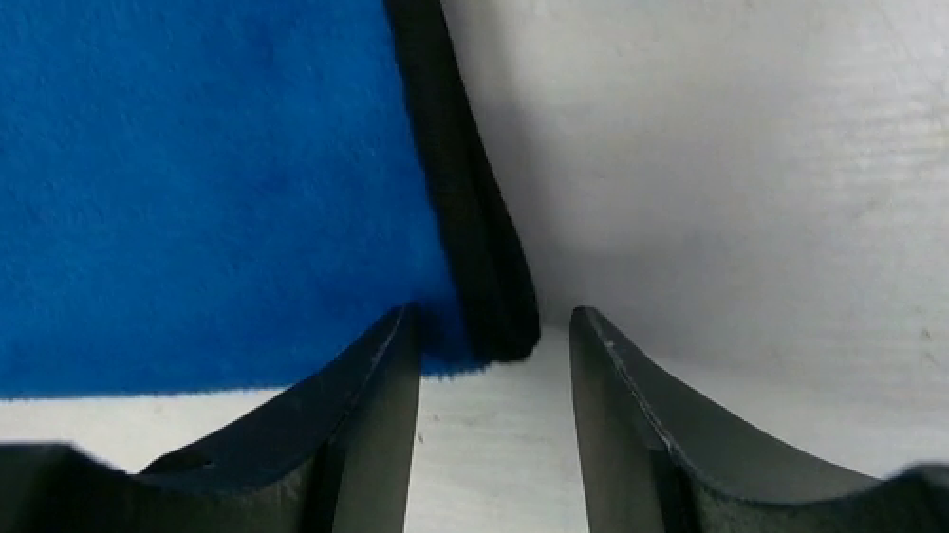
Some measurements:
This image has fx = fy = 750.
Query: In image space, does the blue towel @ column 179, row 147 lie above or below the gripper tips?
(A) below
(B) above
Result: B
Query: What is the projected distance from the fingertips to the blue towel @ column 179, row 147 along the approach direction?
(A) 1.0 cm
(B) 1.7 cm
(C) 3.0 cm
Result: C
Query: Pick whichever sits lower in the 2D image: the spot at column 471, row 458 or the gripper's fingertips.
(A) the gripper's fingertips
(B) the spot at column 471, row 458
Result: B
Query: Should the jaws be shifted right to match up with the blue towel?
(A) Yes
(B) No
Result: B
